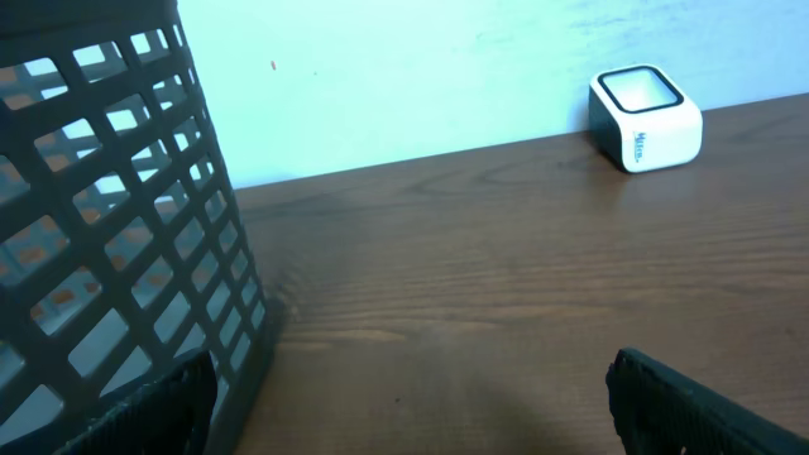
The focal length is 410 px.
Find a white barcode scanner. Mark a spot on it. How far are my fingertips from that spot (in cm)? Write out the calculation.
Where the fingertips would meet: at (404, 373), depth ≈ 9.5 cm
White barcode scanner: at (645, 116), depth ≈ 44.4 cm
Forward = object depth − fingertip depth = 44.4 − 9.5 = 34.9 cm
Right of the fingertips ≈ 25.9 cm
Down from the fingertips ≈ -15.5 cm
Distance = √(forward² + right² + down²) = √(34.9² + 25.9² + (-15.5)²) = 46.1 cm
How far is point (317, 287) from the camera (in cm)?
40.1
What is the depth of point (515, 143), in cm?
59.9
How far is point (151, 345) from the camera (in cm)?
19.2
